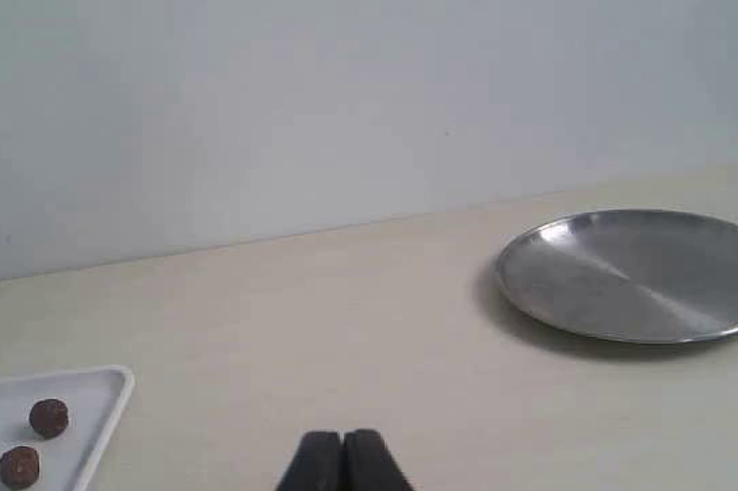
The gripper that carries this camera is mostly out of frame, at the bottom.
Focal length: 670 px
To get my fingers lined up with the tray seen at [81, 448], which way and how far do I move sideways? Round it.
16 cm to the left
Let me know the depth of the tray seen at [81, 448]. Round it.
43 cm
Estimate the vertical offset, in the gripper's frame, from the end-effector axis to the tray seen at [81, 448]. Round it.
17 cm down
